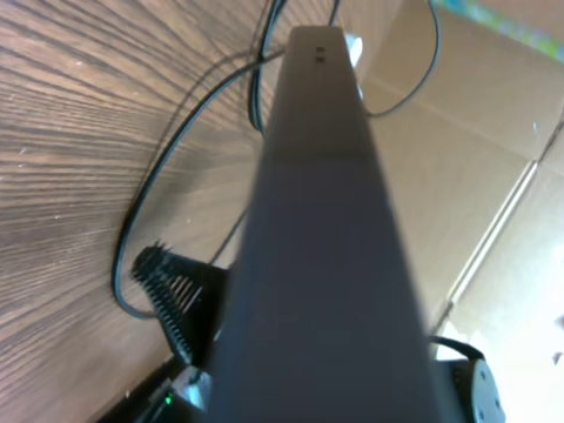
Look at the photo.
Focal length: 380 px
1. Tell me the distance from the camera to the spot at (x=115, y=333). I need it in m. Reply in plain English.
0.328 m or so.
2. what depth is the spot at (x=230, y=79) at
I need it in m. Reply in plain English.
About 0.251 m.
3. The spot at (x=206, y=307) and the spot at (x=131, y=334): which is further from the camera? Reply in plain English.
Looks like the spot at (x=131, y=334).
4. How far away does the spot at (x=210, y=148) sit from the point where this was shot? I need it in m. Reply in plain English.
About 0.319 m.
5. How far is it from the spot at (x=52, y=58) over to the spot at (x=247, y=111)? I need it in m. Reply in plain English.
approx 0.204 m
